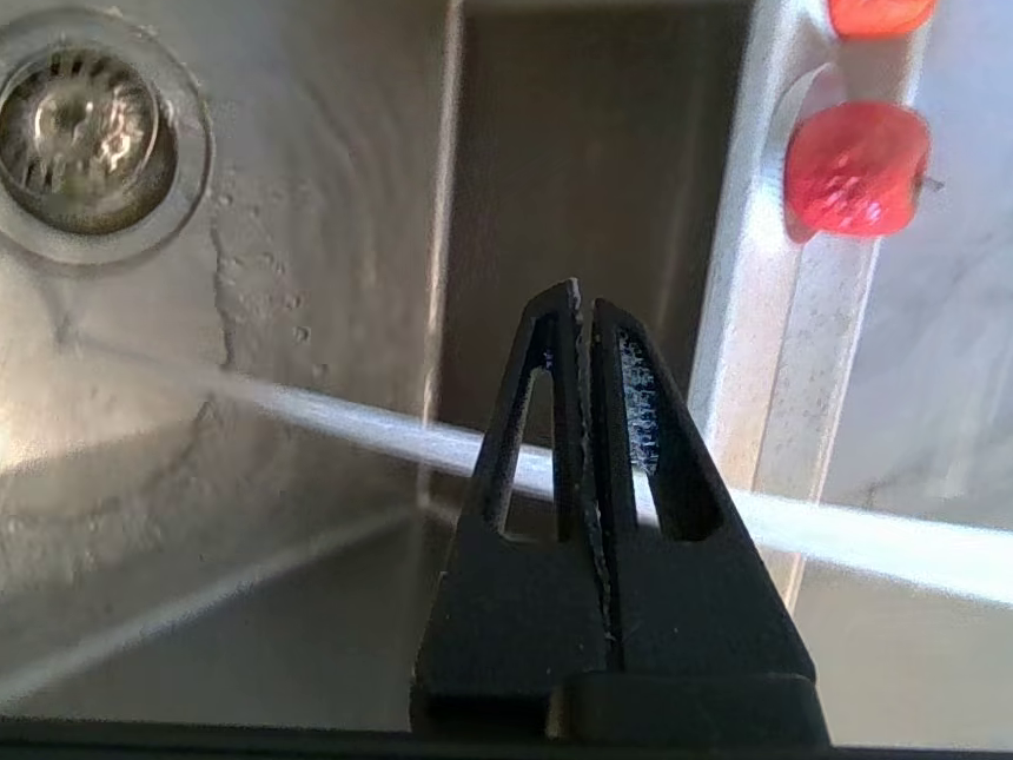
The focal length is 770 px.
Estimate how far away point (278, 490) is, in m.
0.490
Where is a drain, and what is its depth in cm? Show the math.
Pixel: (78, 125)
Opposite edges: (79, 11), (79, 264)
Apparent size = 264 - 11 = 253 px
Real size ≈ 11.9 cm
Distance from the camera = focal length * real size / apparent size = 770 * 11.9 / 253 = 36.2 cm
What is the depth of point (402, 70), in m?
0.501
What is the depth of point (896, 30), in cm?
42.2
